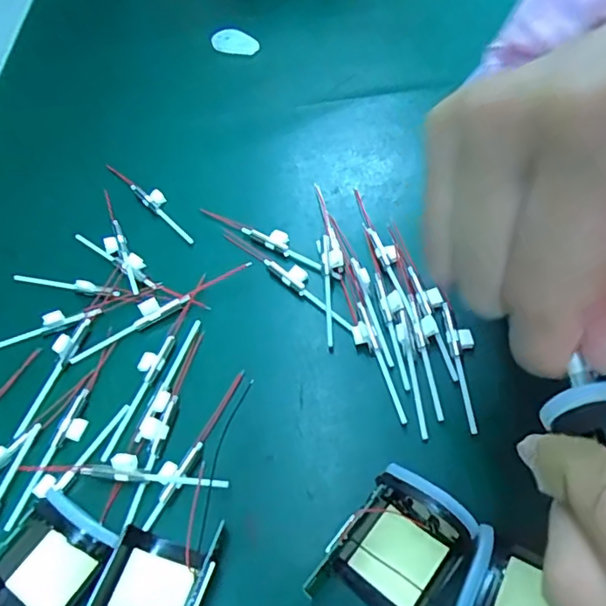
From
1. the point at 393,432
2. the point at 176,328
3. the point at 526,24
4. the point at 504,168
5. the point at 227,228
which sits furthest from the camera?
the point at 227,228

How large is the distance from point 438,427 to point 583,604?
0.12 meters

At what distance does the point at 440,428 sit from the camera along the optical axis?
0.22 meters

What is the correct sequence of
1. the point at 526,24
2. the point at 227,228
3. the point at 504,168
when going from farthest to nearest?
the point at 227,228 → the point at 526,24 → the point at 504,168

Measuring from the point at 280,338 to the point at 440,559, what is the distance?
0.11 metres

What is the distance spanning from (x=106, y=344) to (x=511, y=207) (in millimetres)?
194

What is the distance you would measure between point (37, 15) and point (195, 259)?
1.171 feet

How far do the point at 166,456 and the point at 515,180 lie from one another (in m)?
0.17

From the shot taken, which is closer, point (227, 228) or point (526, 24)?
point (526, 24)

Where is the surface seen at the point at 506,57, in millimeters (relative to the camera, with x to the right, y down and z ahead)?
(65, -79, 177)

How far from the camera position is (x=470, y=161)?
0.434 feet

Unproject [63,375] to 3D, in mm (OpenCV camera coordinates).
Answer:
(-108, 32, 248)

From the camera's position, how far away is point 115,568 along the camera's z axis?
0.636 ft

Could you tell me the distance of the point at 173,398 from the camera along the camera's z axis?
23.3 centimetres

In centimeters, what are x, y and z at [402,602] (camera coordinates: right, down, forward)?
(3.2, 9.8, 18.1)

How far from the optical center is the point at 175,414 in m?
0.23

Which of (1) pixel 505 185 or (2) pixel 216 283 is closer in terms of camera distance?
(1) pixel 505 185

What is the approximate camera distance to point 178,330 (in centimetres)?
25.5

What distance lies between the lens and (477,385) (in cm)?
22.2

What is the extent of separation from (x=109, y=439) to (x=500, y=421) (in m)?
0.16

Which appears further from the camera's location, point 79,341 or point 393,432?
point 79,341

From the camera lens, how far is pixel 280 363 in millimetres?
244

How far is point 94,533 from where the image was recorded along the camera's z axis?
191mm
